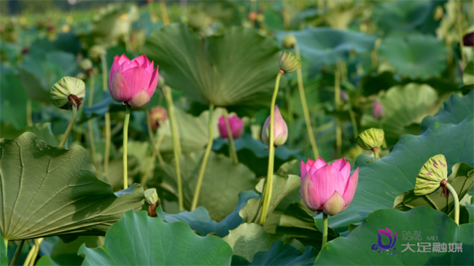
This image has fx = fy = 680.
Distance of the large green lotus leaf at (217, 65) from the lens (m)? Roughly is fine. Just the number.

2.1

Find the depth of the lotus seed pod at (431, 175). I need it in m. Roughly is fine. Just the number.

1.2

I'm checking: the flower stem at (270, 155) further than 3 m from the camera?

no

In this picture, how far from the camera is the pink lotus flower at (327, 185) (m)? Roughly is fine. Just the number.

1.2

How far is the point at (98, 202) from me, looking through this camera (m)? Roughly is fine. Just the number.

1.4

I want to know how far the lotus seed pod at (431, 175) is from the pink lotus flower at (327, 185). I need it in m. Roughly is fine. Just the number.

0.2

